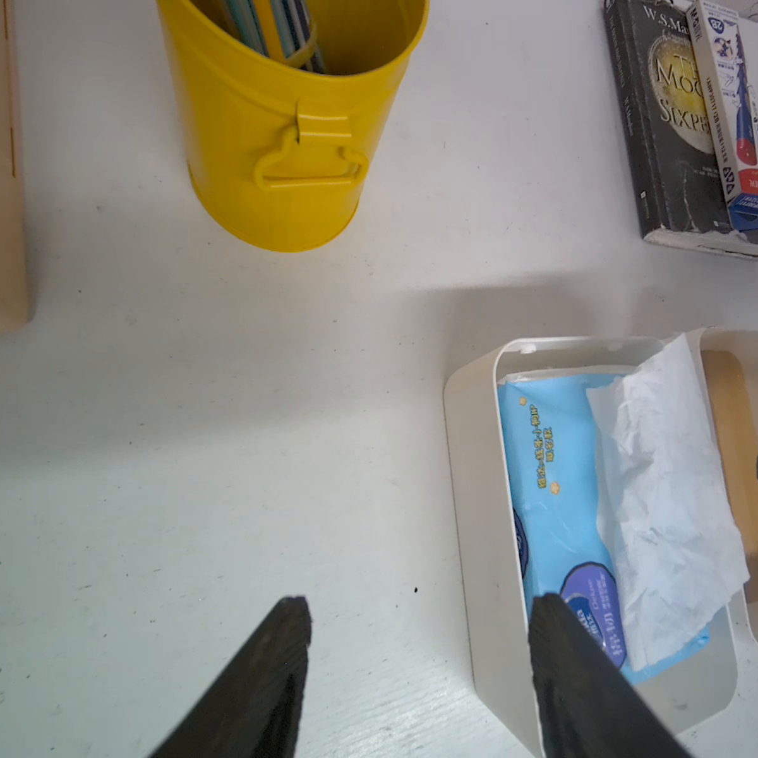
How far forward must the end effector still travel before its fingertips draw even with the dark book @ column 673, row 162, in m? To be level with the dark book @ column 673, row 162, the gripper must still advance 0.318 m.
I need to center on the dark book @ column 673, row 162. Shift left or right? Relative to my fingers, the dark book @ column 673, row 162 is on my right.
